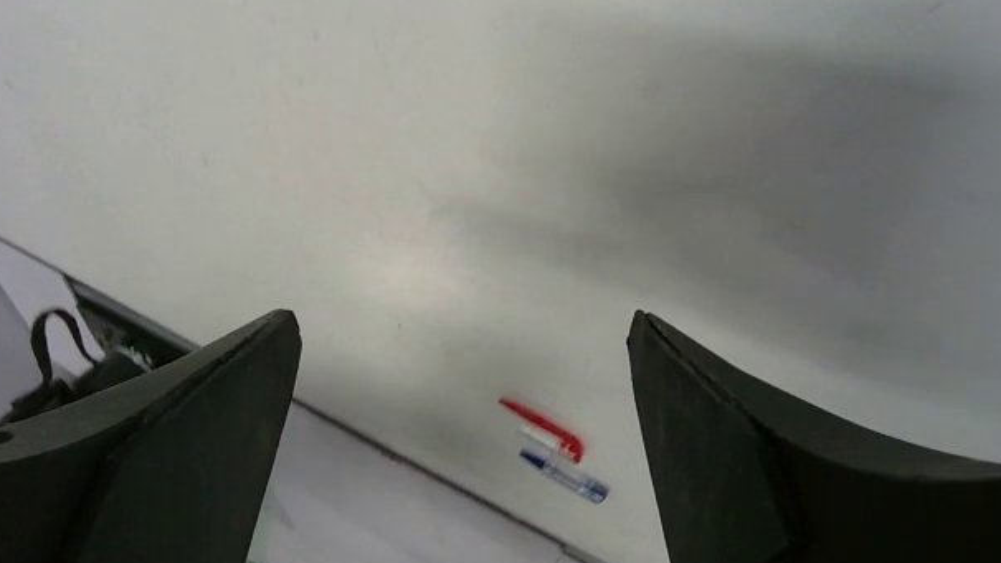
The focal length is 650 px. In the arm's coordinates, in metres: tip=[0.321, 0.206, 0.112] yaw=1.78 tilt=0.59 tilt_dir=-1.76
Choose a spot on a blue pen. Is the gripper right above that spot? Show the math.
Blue pen: pixel (569, 476)
Spot straight below the gripper: (632, 143)
Offset right in the picture ≈ -0.007 m
Offset up in the picture ≈ -0.206 m
Picture right, in the arm's axes = (cos(yaw), sin(yaw)) = (cos(1.78), sin(1.78)) = (-0.208, 0.978)
Picture up, in the arm's axes = (-sin(yaw), cos(yaw)) = (-0.978, -0.208)
Move = offset right × picture right + offset up × picture up = -0.007 × (-0.208, 0.978) + (-0.206) × (-0.978, -0.208) = (0.203, 0.036) m
New position = tip + move = (0.321, 0.206) + (0.203, 0.036) = (0.524, 0.242) m
Distance to move = √(0.203² + 0.036²) = 0.206 m
Lined up (within 0.02 m)? 0.206 ≥ 0.02, so no
